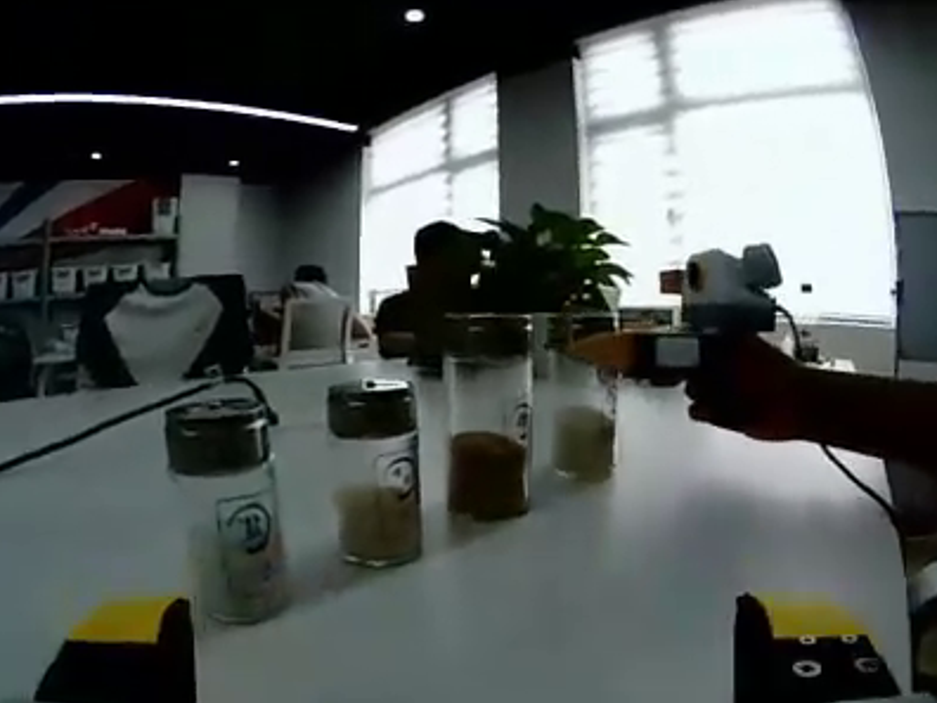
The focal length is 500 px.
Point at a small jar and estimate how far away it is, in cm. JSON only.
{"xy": [370, 413], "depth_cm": 22.3}
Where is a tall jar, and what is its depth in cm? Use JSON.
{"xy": [486, 365], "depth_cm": 28.0}
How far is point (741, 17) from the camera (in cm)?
180.3
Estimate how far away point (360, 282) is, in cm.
429.1
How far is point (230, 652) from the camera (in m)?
0.153
